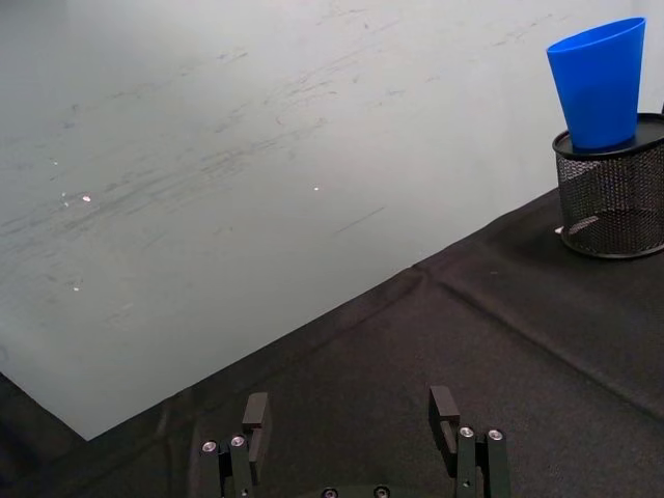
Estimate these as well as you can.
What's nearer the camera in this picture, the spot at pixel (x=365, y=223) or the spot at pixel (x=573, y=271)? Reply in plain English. Between the spot at pixel (x=365, y=223) and the spot at pixel (x=573, y=271), the lens is nearest to the spot at pixel (x=573, y=271).
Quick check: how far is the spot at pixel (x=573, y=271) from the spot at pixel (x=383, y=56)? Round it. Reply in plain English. From the spot at pixel (x=573, y=271) to the spot at pixel (x=383, y=56) it is 48 cm.
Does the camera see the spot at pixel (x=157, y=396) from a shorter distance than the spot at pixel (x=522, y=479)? no
